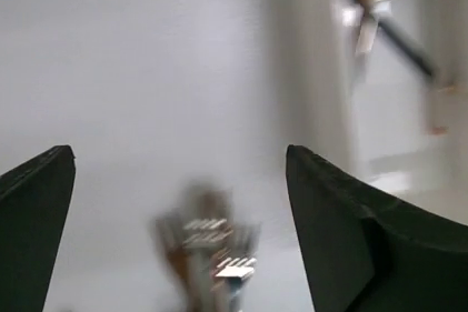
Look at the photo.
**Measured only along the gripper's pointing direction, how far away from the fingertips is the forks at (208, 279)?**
3.3 centimetres more.

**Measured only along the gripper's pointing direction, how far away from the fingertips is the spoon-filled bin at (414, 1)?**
21.5 centimetres more.

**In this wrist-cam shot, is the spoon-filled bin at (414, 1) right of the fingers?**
yes

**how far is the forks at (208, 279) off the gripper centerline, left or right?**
That's 1.8 centimetres right.

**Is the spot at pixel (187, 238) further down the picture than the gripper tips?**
Yes.

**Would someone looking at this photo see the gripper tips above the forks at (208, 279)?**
Yes.

